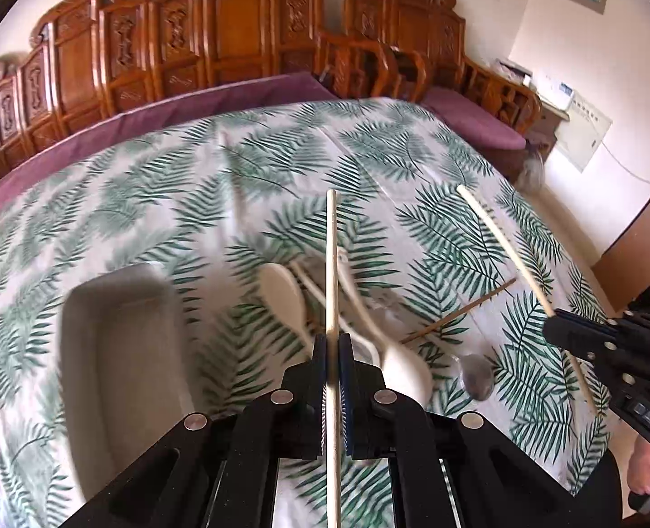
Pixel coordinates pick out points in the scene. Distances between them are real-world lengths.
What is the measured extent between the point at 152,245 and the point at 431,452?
0.324 metres

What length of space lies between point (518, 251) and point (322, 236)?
28.0 centimetres

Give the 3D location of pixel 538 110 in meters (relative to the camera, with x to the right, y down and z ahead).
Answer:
(0.908, -0.676, 0.798)

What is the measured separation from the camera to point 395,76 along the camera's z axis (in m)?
0.587

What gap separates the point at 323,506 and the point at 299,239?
0.257 metres

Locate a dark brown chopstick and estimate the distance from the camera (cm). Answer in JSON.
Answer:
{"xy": [460, 311], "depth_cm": 25.9}

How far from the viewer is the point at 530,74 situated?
1.062 meters

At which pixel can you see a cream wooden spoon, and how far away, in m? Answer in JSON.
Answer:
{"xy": [283, 291], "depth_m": 0.245}

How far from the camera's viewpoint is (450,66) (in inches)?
43.10

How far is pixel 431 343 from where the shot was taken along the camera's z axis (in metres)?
0.242

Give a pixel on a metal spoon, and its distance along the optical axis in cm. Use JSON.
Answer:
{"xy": [477, 375], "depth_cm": 21.8}

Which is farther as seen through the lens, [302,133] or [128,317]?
[302,133]

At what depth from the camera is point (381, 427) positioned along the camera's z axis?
69mm

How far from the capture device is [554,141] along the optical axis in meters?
1.128

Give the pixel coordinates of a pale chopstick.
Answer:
(332,246)

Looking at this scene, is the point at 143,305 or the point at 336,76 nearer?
the point at 143,305

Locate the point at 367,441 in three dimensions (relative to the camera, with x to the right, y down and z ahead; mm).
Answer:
(11, 48, 63)

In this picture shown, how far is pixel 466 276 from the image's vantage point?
29.3 centimetres

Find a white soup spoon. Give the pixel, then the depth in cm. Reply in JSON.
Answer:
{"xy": [405, 367], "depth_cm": 20.2}

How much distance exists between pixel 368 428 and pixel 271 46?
122.3 cm

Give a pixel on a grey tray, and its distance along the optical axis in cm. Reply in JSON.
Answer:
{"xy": [106, 318], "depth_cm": 21.3}

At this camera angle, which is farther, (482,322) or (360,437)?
(482,322)

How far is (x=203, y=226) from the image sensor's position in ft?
0.979
